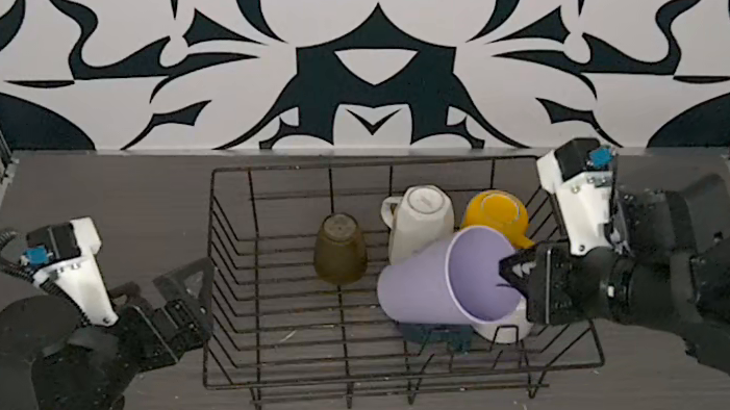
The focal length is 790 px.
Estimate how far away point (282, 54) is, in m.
1.143
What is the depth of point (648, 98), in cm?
120.1
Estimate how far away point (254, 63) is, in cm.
115.5
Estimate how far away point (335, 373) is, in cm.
97.2
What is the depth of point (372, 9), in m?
1.096
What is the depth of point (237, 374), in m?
0.974
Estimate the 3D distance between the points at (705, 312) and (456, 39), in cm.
71.1
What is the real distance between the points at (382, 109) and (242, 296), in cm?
38.3
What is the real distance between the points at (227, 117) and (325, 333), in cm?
40.8
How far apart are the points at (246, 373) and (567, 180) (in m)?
0.499
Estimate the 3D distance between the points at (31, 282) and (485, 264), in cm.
39.0
